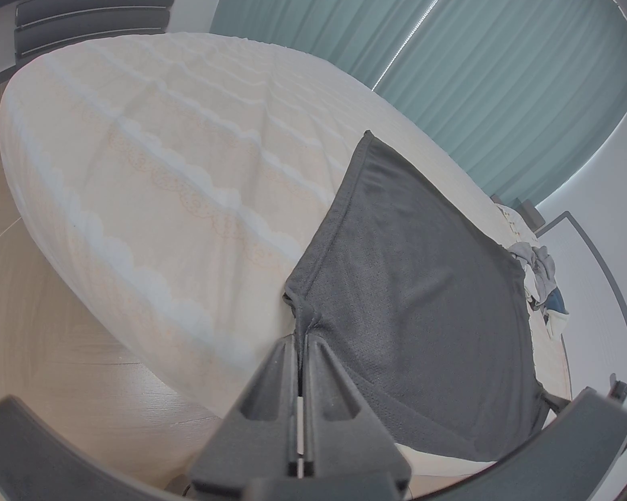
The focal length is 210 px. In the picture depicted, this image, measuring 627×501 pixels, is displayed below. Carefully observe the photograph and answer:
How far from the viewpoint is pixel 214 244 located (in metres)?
0.116

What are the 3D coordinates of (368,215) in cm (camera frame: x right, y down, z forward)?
(5.8, -3.6, 21.6)

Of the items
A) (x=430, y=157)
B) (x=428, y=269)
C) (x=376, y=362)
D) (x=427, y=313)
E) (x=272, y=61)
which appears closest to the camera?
(x=376, y=362)

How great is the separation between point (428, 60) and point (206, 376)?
1836 millimetres

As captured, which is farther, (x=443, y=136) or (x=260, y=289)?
(x=443, y=136)

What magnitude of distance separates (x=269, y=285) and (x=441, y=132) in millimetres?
1763

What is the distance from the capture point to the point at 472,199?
0.696m

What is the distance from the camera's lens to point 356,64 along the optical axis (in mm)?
1176

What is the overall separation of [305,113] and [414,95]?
1473 millimetres

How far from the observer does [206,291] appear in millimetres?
104

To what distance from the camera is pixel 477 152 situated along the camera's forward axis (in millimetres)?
1267

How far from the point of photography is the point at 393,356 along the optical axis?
0.436 feet

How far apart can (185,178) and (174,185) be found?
0.011 m

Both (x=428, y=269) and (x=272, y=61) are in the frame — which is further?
(x=272, y=61)

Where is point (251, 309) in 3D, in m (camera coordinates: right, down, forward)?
(-0.034, 0.033, 0.112)

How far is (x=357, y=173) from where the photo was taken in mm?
249

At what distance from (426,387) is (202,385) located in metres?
0.154

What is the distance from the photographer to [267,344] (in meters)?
0.108

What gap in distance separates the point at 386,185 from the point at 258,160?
188mm

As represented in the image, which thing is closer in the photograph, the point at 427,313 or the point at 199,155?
the point at 199,155

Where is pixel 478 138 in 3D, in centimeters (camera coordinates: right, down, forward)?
(125.4, -80.4, 120.0)

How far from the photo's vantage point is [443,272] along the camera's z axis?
0.749 ft

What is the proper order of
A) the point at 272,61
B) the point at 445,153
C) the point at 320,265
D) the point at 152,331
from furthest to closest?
1. the point at 445,153
2. the point at 272,61
3. the point at 320,265
4. the point at 152,331
